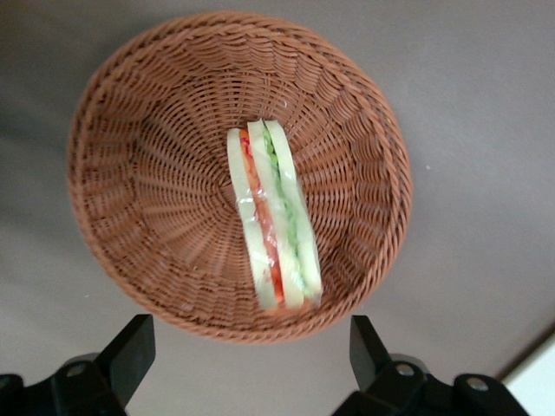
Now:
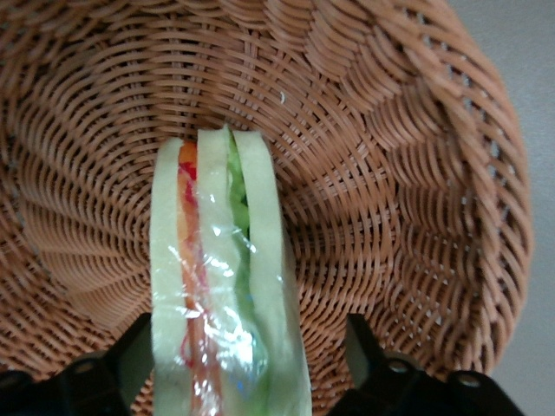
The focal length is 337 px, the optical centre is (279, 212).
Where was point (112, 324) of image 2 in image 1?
[189, 259]
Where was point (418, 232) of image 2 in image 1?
[363, 165]
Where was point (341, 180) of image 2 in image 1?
[320, 144]
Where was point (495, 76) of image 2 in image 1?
[373, 82]
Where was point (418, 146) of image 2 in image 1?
[353, 119]
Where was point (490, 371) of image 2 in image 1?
[405, 227]
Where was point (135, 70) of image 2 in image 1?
[209, 98]
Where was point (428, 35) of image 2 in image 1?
[344, 69]
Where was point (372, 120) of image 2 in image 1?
[331, 111]
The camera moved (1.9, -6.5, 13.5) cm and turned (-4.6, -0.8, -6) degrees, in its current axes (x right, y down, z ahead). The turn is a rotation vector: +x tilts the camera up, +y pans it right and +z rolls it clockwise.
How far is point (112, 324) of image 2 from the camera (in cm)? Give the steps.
In image 1: (189, 259)
Lens distortion: small
Without the rotation = (189, 259) rotated by (4.6, 0.8, 6) degrees = (192, 222)
Shift in y = 222 - 324 = -102 px
Pixels from centre = 222 - 212 = 10 px
Depth = (focal length × move down - pixels from centre × move ahead) / shift = (337 × (-6.5) - 10 × 13.5) / (-102) = (-2190.5 - 135) / (-102) = -2325.5 / (-102) = 22.8 cm
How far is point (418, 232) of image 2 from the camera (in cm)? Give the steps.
In image 1: (363, 165)
Lens distortion: small
Without the rotation = (363, 165) rotated by (4.6, 0.8, 6) degrees = (375, 146)
Shift in y = 146 - 232 = -86 px
Pixels from centre = 146 - 212 = -66 px
Depth = (focal length × move down - pixels from centre × move ahead) / shift = (337 × (-6.5) - (-66) × 13.5) / (-86) = (-2190.5 - (-891)) / (-86) = -1299.5 / (-86) = 15.1 cm
